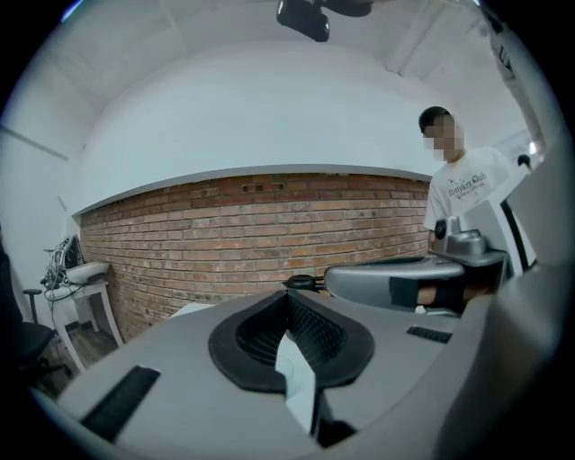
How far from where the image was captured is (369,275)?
6.4cm

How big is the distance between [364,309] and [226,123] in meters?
0.85

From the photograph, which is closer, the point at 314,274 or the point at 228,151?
the point at 228,151

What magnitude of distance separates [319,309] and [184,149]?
86.1 cm

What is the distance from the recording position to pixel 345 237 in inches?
27.46

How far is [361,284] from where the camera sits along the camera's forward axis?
66 millimetres

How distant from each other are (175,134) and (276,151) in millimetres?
623

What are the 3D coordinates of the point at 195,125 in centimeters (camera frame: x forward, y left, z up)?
(54.5, 50.5, 57.4)

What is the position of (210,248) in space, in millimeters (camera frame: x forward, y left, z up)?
(661, 410, -97)

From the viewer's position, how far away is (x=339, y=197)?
710 millimetres

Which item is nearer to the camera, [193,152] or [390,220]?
[193,152]

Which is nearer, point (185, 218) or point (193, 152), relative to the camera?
point (193, 152)

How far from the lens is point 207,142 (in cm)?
54.6

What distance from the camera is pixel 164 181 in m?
0.55

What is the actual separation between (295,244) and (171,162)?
789mm

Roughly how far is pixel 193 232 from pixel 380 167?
1.06 meters

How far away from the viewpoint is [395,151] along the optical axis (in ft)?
1.95

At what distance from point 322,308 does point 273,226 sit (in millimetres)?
618

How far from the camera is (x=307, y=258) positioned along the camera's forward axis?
682mm

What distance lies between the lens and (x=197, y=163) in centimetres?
54.1

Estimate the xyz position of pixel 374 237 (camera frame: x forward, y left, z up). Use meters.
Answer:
(0.707, -0.504, -0.043)
